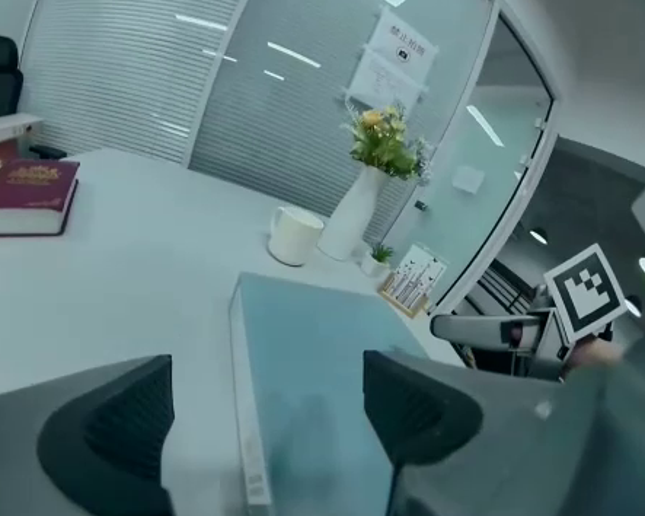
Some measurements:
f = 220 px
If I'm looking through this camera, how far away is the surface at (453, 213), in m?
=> ~1.863m
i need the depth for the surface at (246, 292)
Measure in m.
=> ~0.210m
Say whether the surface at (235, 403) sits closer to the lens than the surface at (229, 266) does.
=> yes
